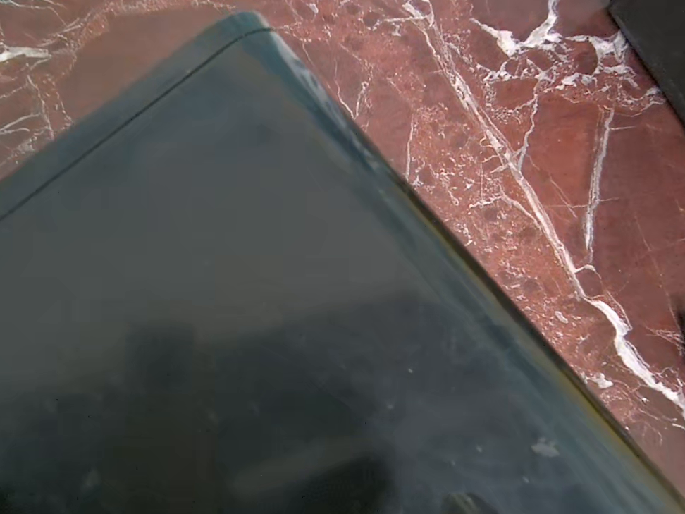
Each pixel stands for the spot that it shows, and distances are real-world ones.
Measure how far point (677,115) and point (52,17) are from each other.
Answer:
approx 48.4 cm
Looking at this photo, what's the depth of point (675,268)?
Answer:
42.4 cm or so.
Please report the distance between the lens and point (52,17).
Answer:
Roughly 28.7 cm from the viewpoint.
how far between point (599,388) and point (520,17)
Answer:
Close to 26.8 cm.
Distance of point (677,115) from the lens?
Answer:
Roughly 45.6 cm.
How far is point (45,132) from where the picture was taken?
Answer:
27.1 cm from the camera.
